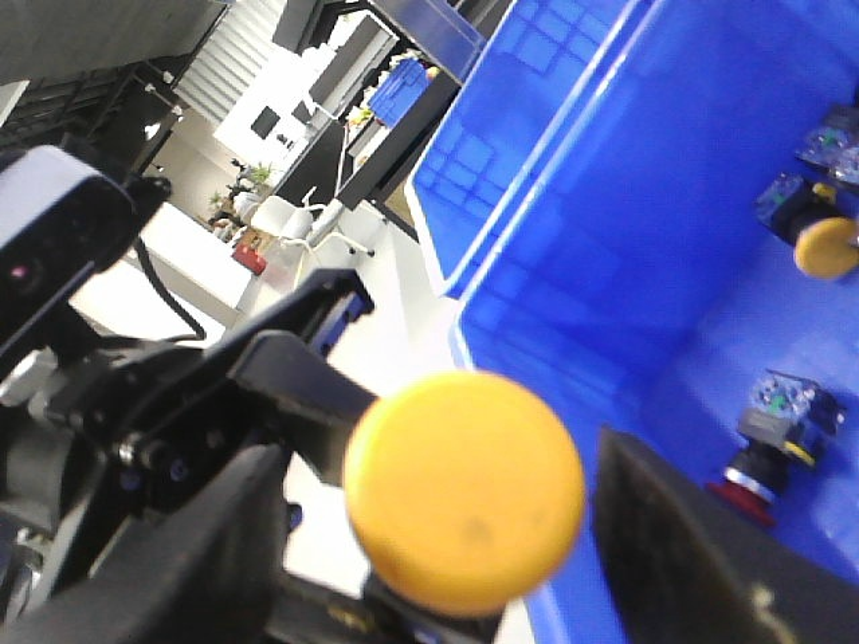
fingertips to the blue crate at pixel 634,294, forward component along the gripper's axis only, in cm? The gripper's remaining advance to be level with the blue crate at pixel 634,294 is 34.6 centimetres.
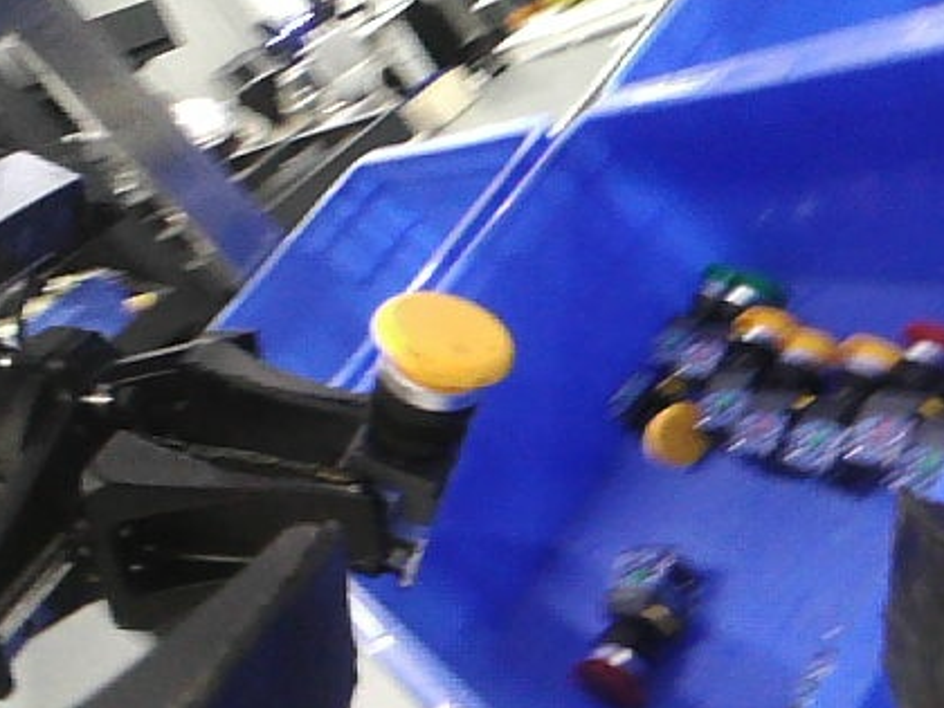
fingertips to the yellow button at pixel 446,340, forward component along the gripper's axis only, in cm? The gripper's remaining advance to be level with the yellow button at pixel 446,340 is 16.6 centimetres.
